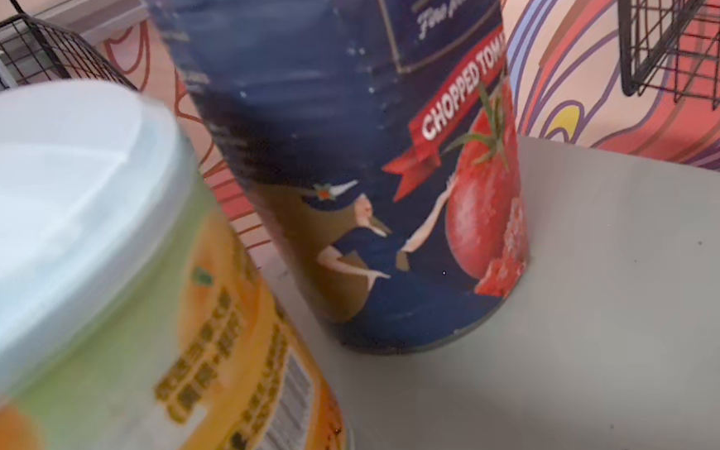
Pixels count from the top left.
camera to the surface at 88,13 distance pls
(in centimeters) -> Approx. 48.3 centimeters
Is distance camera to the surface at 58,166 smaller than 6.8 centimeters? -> No
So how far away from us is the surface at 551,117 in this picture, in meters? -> Approx. 0.449 meters
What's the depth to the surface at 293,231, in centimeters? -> Approx. 14.0 centimeters
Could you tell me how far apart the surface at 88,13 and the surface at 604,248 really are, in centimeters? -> Approx. 45.0 centimeters
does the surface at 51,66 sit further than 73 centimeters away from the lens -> No
